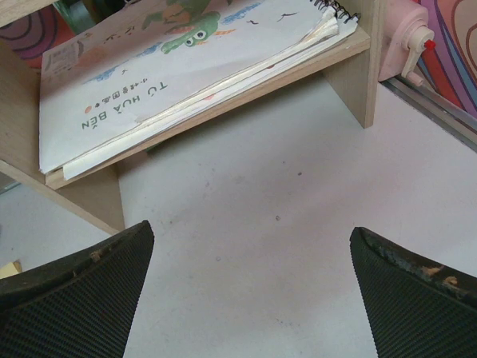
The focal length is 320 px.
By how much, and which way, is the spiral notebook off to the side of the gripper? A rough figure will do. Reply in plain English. Measured left/right from the fingertips, the spiral notebook sits 3 in left.
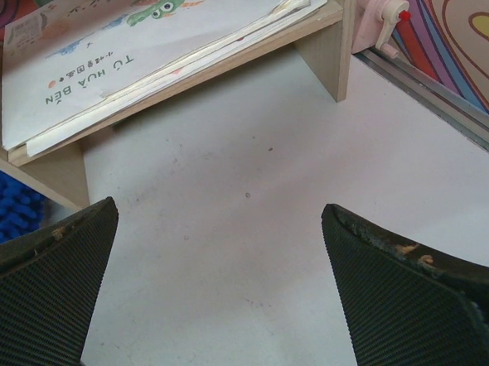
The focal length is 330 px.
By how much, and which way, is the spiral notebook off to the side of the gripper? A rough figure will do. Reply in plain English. Measured left/right from the fingertips, the spiral notebook sits 3 in left.
